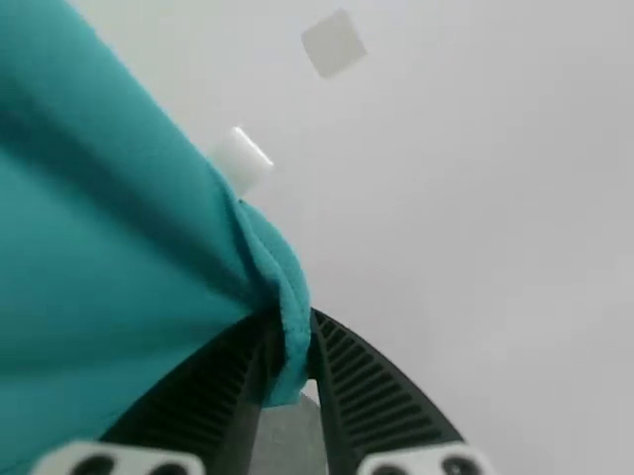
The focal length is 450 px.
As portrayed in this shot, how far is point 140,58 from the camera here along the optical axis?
514mm

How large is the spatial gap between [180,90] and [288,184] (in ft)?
0.541

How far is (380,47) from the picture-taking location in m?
0.480

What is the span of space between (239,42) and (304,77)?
8.3 centimetres

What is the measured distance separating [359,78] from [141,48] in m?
0.251

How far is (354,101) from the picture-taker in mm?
492

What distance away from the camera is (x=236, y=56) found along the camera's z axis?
0.503 m

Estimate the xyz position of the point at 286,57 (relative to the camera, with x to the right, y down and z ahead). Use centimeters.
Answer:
(-4.5, -19.9, 49.4)

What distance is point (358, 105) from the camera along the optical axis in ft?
1.616

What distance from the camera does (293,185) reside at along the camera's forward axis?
52.3 centimetres

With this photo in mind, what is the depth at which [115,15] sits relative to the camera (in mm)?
501

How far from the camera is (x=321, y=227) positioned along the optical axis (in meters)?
0.526

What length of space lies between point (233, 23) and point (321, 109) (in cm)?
13.4

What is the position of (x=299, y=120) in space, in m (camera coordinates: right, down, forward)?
(-0.031, -0.134, 0.507)
